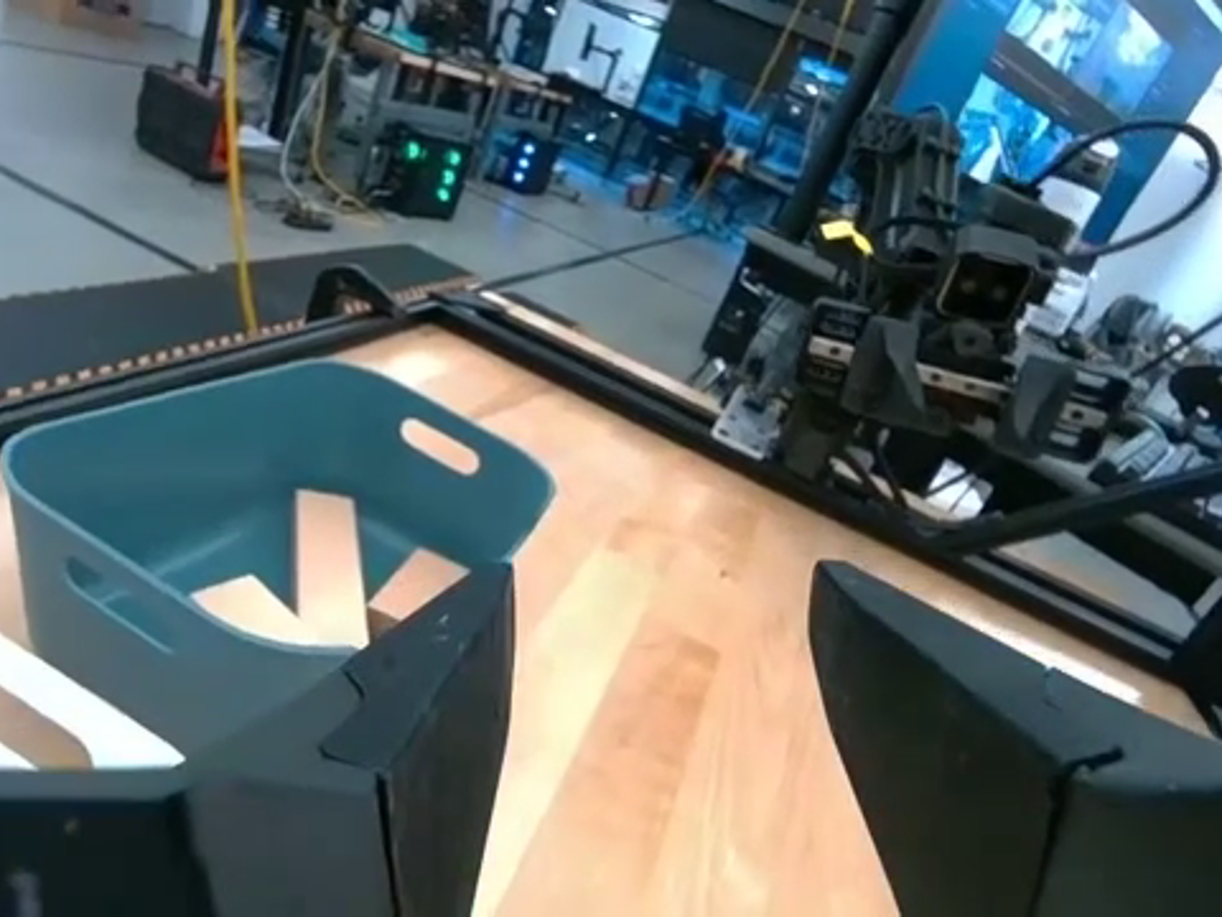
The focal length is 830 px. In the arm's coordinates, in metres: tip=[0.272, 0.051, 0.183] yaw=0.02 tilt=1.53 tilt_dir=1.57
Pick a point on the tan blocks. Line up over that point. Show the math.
Tan blocks: at (324, 566)
Where the gripper would land: below the picture
Offset right in the picture ≈ -0.073 m
Offset up in the picture ≈ 0.240 m
Picture right, in the arm's axes = (cos(yaw), sin(yaw)) = (cos(0.02), sin(0.02)) = (1.000, 0.020)
Picture up, in the arm's axes = (-sin(yaw), cos(yaw)) = (-0.020, 1.000)
Move = offset right · picture right + offset up · picture up = -0.073 · (1.000, 0.020) + 0.240 · (-0.020, 1.000) = (-0.078, 0.239) m
Goal = tip + move = (0.272, 0.051) + (-0.078, 0.239) = (0.194, 0.290) m
Distance to move = √((-0.078)² + 0.239²) = 0.251 m
Lined up before moving (within 0.02 m)? 0.251 ≥ 0.02, so no
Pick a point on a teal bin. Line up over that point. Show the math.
Teal bin: at (141, 497)
Where the gripper would land: below the picture
Offset right in the picture ≈ -0.150 m
Offset up in the picture ≈ 0.217 m
Picture right, in the arm's axes = (cos(yaw), sin(yaw)) = (cos(0.02), sin(0.02)) = (1.000, 0.020)
Picture up, in the arm's axes = (-sin(yaw), cos(yaw)) = (-0.020, 1.000)
Move = offset right · picture right + offset up · picture up = -0.150 · (1.000, 0.020) + 0.217 · (-0.020, 1.000) = (-0.154, 0.214) m
Goal = tip + move = (0.272, 0.051) + (-0.154, 0.214) = (0.118, 0.265) m
Distance to move = √((-0.154)² + 0.214²) = 0.264 m
Lined up before moving (within 0.02 m)? 0.264 ≥ 0.02, so no
